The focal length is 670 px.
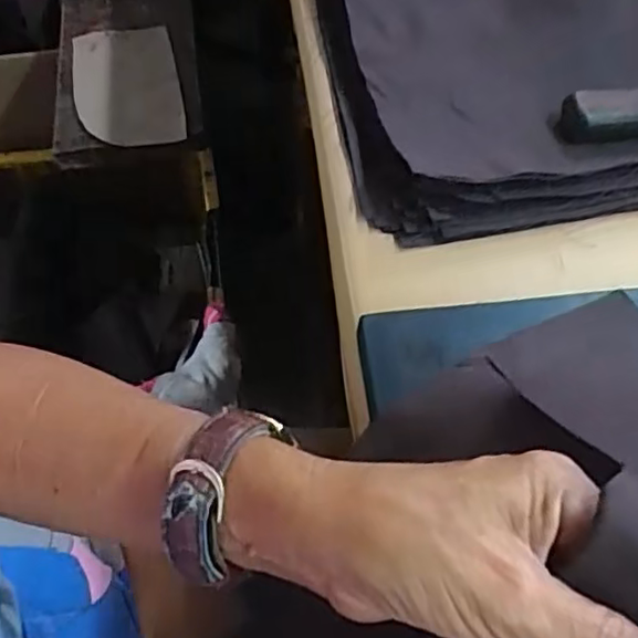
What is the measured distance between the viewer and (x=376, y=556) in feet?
0.639

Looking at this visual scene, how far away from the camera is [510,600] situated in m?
0.186

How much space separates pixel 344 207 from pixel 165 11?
2.371 feet

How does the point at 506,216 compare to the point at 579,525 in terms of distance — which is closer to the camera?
the point at 579,525

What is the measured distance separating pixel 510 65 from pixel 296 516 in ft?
1.235

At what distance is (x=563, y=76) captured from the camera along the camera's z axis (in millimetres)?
460

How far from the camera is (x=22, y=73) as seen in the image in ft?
3.234

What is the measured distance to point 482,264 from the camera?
403mm

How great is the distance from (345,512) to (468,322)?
0.582 feet

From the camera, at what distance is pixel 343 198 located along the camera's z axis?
1.387ft

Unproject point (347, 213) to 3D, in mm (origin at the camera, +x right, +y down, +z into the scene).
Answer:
(18, -68, 419)

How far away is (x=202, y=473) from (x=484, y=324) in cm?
18.7

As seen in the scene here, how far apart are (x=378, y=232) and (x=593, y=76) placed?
0.204 meters

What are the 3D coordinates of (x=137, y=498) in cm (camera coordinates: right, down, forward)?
(-6.4, 6.1, 23.9)

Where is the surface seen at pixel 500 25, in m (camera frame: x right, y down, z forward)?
(0.131, -0.215, 0.475)

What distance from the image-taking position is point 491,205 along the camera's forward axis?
401 millimetres

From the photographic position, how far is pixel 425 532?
193mm

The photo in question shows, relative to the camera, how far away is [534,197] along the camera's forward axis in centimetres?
40.5

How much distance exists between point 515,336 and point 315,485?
17.8 centimetres
